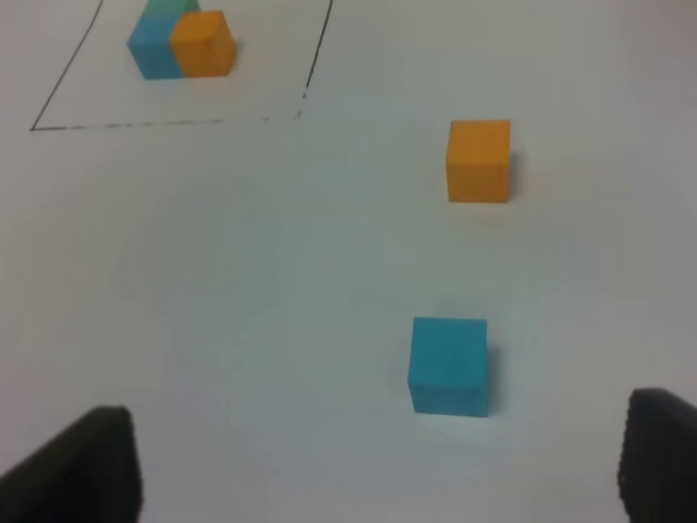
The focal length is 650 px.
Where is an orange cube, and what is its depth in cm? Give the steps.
Pixel: (479, 159)
Opposite edges: (478, 120), (478, 202)
Apparent size = 202 - 120 = 82 px
True size ~ 5.6 cm
Depth = focal length * true size / apparent size = 650 * 5.6 / 82 = 44.4 cm
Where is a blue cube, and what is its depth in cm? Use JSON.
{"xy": [449, 365], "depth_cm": 35.3}
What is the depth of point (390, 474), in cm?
36.2
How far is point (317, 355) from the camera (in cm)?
41.6
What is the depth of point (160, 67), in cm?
61.0
